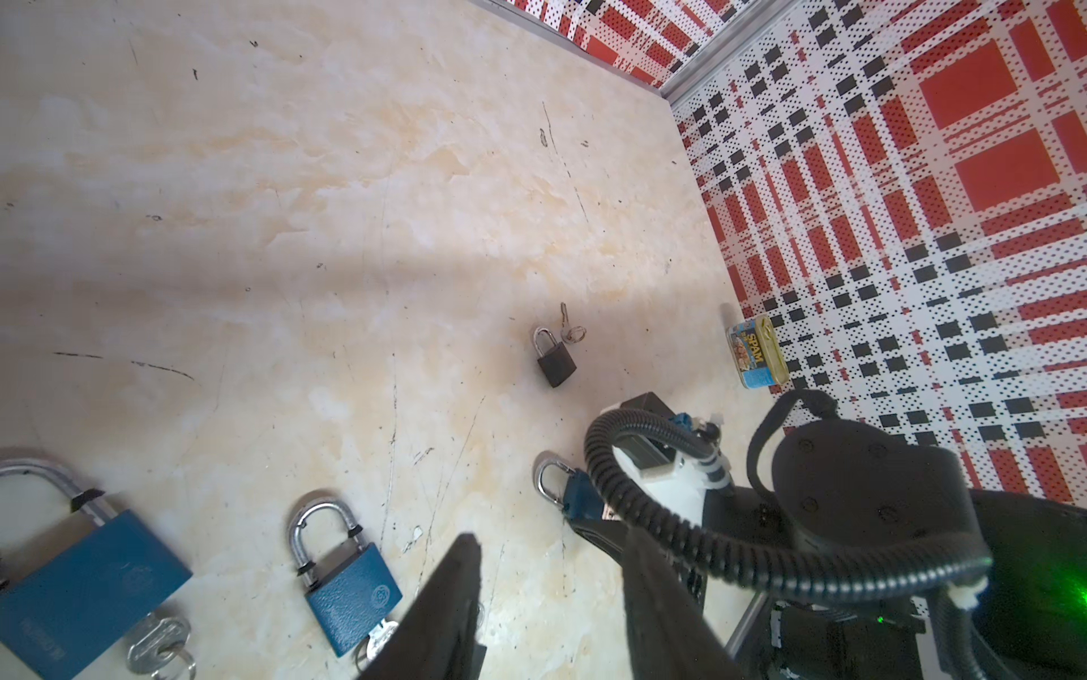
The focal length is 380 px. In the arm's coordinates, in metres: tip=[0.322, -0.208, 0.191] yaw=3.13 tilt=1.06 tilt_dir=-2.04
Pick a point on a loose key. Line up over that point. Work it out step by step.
Loose key: pixel (568, 329)
Going straight down, the gripper lands at: (361, 542)
Error right in the image ≈ 0.161 m
Error up in the image ≈ 0.172 m
Image right, in the arm's axes = (cos(yaw), sin(yaw)) = (cos(3.13), sin(3.13)) = (-1.000, 0.012)
Image up, in the arm's axes = (-sin(yaw), cos(yaw)) = (-0.012, -1.000)
Move = error right × image right + error up × image up = 0.161 × (-1.000, 0.012) + 0.172 × (-0.012, -1.000) = (-0.163, -0.170) m
Goal = tip + move = (0.322, -0.208) + (-0.163, -0.170) = (0.159, -0.378) m
Distance to move = √((-0.163)² + (-0.170)²) = 0.236 m
Lined up to begin with (within 0.02 m)? 0.236 ≥ 0.02, so no
